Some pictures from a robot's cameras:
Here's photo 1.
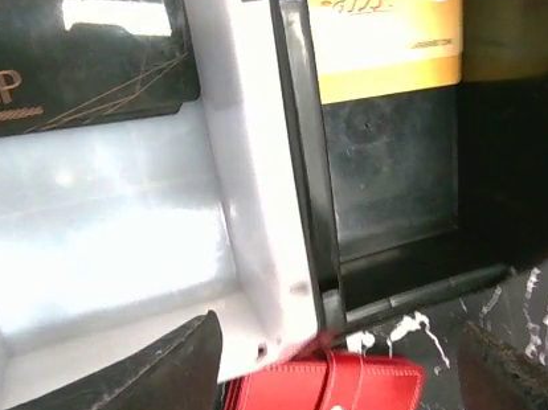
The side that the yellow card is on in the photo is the right.
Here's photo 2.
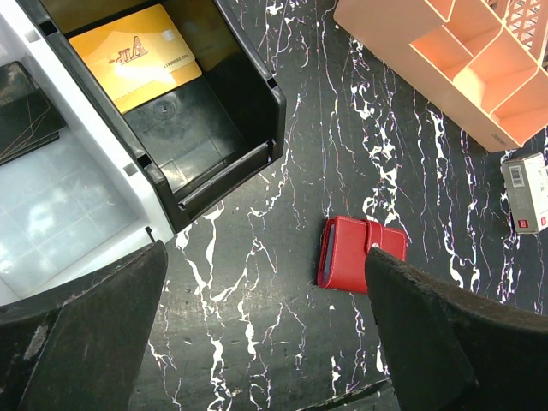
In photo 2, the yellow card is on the left.
